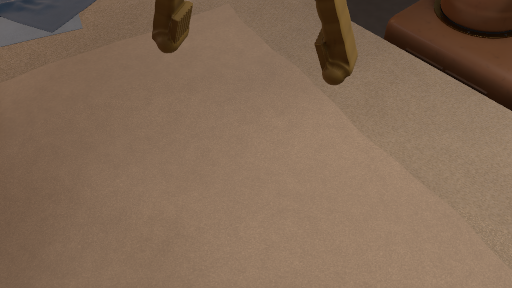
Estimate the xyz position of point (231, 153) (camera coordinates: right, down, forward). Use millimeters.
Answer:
(-43, 17, 835)

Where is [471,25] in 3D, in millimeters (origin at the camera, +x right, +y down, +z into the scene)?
(466, -256, 1022)

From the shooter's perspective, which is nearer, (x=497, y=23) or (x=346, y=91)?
(x=346, y=91)

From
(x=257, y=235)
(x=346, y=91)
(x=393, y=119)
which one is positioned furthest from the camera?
(x=346, y=91)

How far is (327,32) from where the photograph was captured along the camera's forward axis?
0.380m

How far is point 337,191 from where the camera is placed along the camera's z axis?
772mm

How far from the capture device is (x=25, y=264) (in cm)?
70.2

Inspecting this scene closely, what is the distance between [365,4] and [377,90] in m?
1.639

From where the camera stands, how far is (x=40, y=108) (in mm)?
933

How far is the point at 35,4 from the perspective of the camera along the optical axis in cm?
119.1

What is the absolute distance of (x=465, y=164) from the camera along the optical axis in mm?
801

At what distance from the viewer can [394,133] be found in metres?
0.855

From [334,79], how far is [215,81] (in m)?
0.592

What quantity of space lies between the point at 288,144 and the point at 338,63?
45.3 cm

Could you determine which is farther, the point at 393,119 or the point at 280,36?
the point at 280,36

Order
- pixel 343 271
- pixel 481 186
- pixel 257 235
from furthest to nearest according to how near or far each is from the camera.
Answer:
pixel 481 186 → pixel 257 235 → pixel 343 271

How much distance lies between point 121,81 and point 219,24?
10.89 inches

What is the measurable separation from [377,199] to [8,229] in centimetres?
58.7

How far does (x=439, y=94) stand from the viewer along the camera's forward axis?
0.920m

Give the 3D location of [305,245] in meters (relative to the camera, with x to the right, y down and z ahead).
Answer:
(0.074, 0.152, 0.707)

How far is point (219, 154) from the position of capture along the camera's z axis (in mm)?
835

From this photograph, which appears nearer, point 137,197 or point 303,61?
point 137,197

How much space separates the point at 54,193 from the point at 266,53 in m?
0.513
